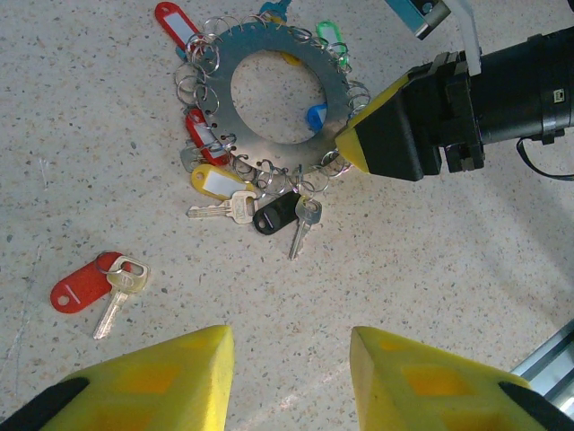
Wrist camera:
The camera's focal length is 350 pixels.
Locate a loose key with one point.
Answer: (98,287)
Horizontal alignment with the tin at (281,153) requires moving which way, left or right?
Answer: Can't see any tin
